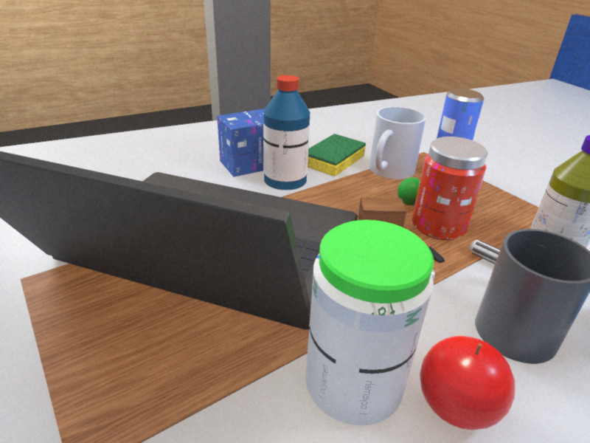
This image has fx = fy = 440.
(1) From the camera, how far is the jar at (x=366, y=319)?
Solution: ~0.281 m.
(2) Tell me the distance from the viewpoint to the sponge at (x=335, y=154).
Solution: ~0.711 m.
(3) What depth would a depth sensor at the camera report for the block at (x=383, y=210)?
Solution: ~0.559 m.
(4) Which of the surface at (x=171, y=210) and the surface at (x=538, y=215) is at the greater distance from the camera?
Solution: The surface at (x=538, y=215).
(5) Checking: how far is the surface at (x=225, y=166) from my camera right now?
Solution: ~0.714 m.
